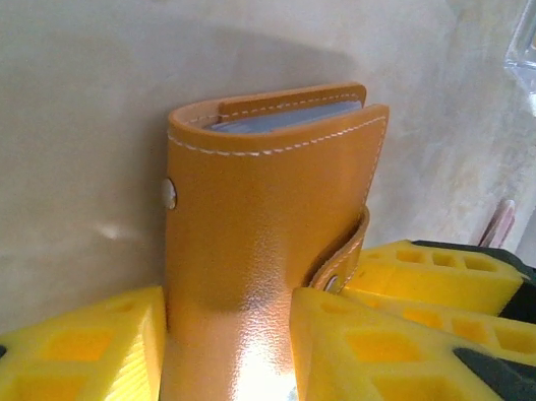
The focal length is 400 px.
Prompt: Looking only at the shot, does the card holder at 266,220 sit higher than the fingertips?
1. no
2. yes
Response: 2

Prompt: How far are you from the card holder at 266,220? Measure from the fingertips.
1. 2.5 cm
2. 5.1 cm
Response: 1

